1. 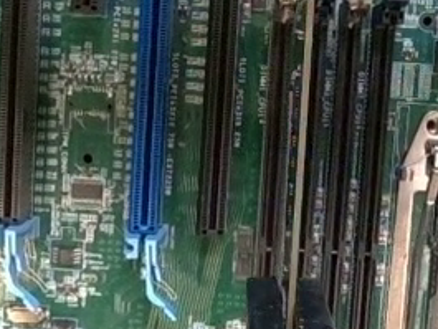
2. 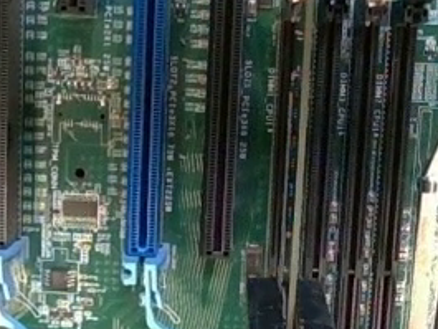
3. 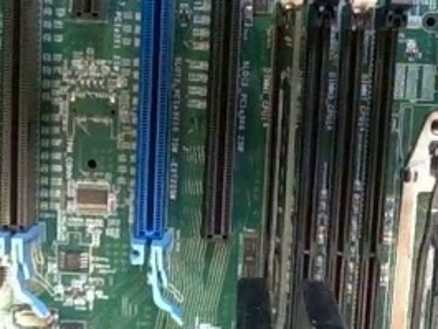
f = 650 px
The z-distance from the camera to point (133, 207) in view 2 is 17.8 cm.
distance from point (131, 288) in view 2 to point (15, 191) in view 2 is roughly 4.3 cm
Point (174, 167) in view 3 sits 20.3 cm from the camera.
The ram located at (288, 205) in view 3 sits 20.2 cm from the camera.
